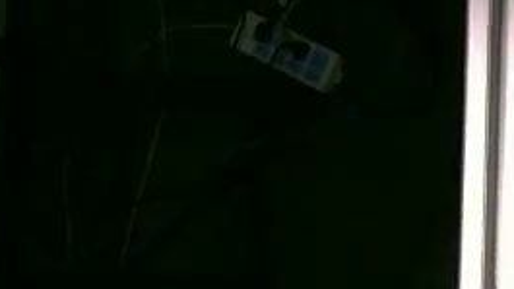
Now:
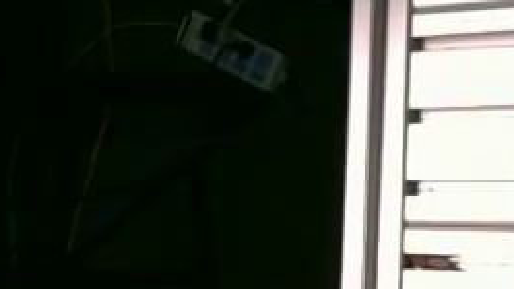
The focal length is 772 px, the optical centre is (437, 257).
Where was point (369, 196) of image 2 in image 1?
[489, 196]
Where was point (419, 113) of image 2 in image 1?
out of view
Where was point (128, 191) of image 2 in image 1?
[184, 193]
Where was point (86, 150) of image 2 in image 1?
[141, 153]
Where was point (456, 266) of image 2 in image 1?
out of view
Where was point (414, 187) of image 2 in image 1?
out of view
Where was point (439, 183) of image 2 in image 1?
out of view
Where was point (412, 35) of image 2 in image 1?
out of view
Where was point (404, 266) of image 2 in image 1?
out of view
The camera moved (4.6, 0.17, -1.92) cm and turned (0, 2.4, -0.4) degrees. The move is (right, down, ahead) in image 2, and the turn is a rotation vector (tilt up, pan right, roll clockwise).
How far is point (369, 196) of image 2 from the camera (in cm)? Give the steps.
In image 1: (489, 196)
Lens distortion: small
Without the rotation = (489, 196) rotated by (0, -2.4, 0.4) degrees = (457, 196)
Parallax in x = 457 - 369 = 88 px
Pixels from centre = 457 - 437 = 20 px
Depth = (focal length · move right - pixels from centre · move ahead) / parallax = (772 · 4.6 - 20 · (-1.92)) / 88 = (3551.2 - (-38.4)) / 88 = 3589.6 / 88 = 40.8 cm
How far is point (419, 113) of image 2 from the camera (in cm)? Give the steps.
In image 1: out of view, so can't triangulate
Depth ≈ 40.9 cm
